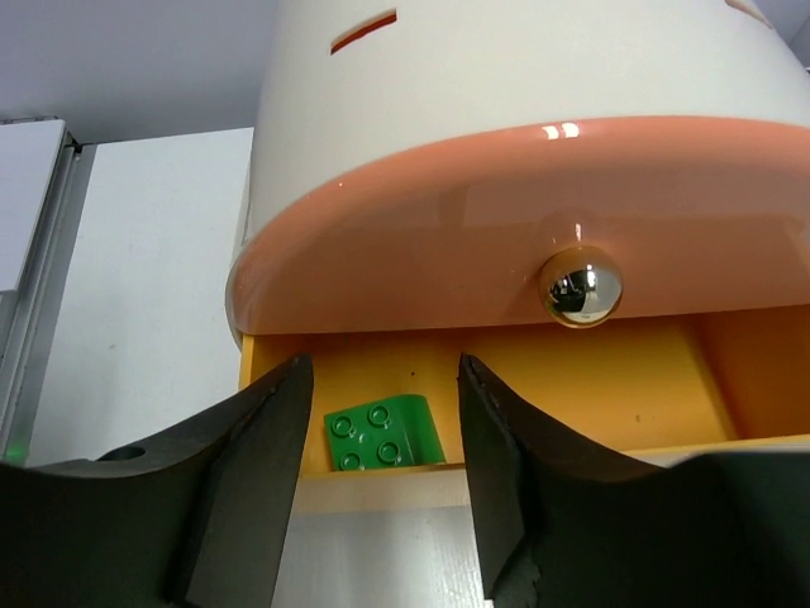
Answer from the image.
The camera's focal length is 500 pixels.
What would the camera-frame (x right, y up, z backward) coordinates of the brass knob be, in mm, if you shifted the origin to the gripper's fingertips?
(54, 25, 14)

